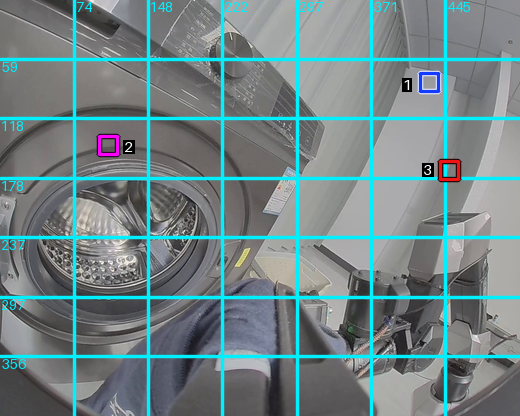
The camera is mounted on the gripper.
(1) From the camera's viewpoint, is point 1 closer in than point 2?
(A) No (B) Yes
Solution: A
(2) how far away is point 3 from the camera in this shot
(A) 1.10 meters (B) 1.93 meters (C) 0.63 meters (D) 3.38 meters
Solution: B
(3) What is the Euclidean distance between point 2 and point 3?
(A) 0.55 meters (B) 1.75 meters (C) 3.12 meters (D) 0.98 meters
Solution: C
